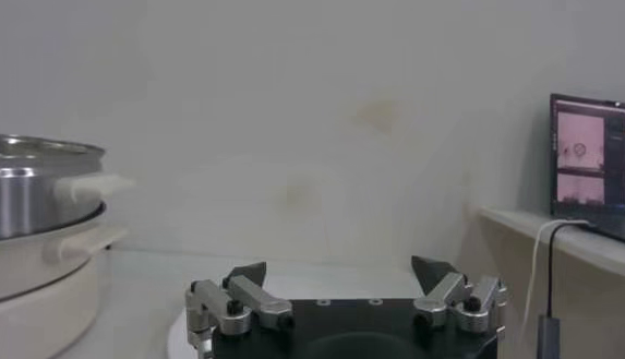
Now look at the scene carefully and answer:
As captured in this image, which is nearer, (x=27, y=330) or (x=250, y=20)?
(x=27, y=330)

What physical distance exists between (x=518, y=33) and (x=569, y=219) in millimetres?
391

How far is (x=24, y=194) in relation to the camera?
1.104 feet

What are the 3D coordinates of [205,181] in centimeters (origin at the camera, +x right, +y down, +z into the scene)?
(-21.1, 0.4, 71.9)

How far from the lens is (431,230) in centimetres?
76.3

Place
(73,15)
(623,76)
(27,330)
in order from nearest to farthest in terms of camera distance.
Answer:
(27,330), (73,15), (623,76)

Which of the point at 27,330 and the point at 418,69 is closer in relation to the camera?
the point at 27,330

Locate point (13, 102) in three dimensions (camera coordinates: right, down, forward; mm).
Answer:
(-556, -144, 682)

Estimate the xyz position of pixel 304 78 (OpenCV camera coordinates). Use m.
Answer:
(-0.015, -0.199, 0.709)

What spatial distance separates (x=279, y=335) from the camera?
0.143 metres

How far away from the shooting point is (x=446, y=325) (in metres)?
0.149

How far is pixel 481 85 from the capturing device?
2.411ft

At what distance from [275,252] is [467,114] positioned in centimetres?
49.2

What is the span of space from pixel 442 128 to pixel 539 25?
29.4cm

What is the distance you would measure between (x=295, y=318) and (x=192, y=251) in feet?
2.060

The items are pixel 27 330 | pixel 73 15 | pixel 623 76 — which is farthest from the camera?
pixel 623 76

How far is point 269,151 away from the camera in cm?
72.0

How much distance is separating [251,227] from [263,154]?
0.150 metres

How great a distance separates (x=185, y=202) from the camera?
2.362ft

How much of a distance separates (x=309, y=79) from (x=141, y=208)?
41.8 centimetres

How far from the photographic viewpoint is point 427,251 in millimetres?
767

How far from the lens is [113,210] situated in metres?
0.712

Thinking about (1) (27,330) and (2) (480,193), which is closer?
(1) (27,330)
